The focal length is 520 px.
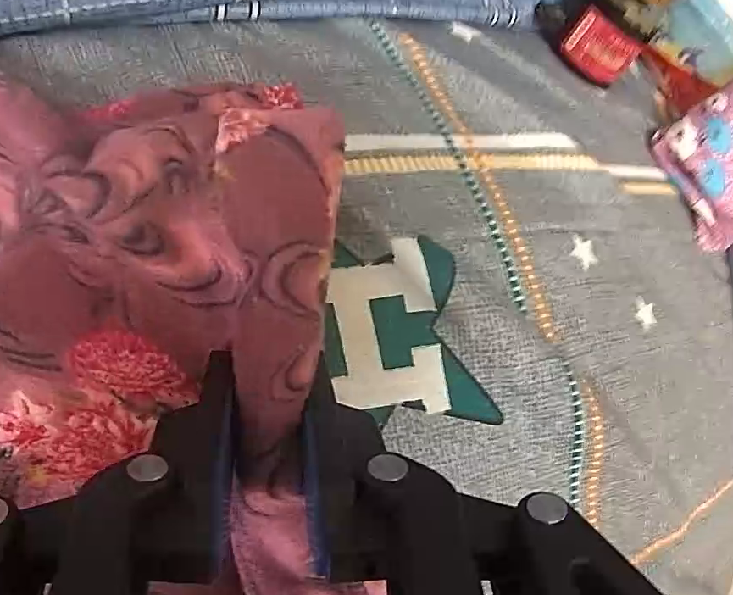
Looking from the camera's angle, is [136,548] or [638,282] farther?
[638,282]

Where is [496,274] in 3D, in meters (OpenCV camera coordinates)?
(0.053, -0.009, 0.210)

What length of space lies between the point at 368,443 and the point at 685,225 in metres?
0.289

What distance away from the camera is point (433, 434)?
17.6cm

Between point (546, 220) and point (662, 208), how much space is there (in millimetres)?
107

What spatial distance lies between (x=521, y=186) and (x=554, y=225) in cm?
2.5

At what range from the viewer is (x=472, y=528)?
0.260ft

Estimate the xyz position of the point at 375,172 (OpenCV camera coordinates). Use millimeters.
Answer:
(4, -49, 203)

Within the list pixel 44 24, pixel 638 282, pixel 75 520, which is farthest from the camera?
pixel 638 282

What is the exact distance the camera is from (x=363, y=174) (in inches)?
7.87

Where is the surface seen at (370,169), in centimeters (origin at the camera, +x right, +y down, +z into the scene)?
(0.2, -5.0, 20.2)

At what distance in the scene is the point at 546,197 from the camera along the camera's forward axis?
0.239m

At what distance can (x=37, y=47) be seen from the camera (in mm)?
163

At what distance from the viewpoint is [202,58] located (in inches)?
7.54

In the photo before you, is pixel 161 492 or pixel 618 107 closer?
pixel 161 492

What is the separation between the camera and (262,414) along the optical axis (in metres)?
0.115

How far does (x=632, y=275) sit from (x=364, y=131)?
0.162 meters

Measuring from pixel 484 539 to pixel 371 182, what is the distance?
0.150 meters

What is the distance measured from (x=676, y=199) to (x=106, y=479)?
332 mm

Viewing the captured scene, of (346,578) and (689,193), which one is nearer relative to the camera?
(346,578)

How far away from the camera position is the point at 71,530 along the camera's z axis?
60mm

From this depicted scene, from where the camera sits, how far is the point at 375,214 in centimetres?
19.5

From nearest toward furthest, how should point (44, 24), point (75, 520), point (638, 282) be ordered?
1. point (75, 520)
2. point (44, 24)
3. point (638, 282)
